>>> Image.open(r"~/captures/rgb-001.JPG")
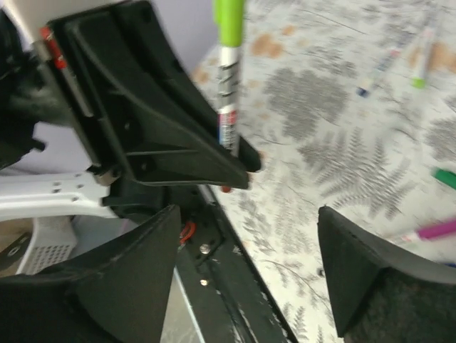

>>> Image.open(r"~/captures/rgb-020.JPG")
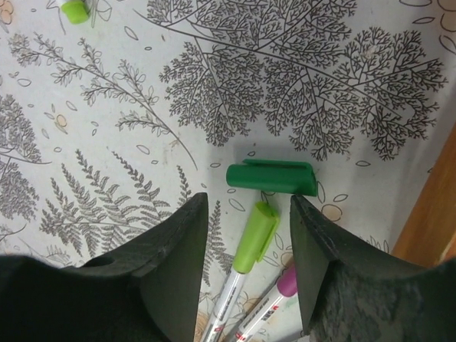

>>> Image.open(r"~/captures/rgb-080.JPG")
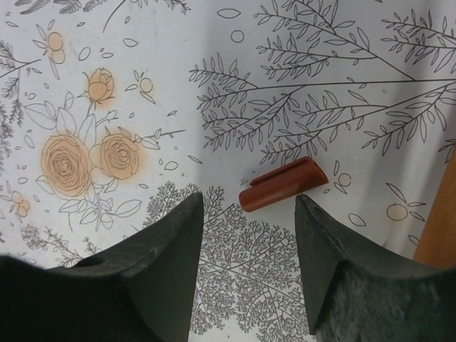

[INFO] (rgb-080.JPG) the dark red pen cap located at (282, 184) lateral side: right
